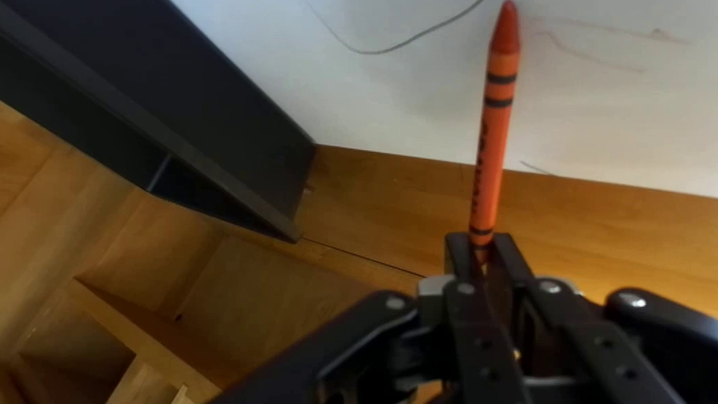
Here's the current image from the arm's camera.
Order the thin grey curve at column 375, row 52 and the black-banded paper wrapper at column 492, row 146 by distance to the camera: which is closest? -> black-banded paper wrapper
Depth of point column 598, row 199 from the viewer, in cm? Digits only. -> 17.7
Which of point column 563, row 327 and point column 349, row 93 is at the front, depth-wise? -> point column 563, row 327
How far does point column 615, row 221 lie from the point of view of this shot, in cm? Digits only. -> 18.5
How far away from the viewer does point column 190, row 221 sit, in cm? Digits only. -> 65.4
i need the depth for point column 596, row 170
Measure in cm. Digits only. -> 16.2
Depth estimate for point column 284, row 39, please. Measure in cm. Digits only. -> 18.6
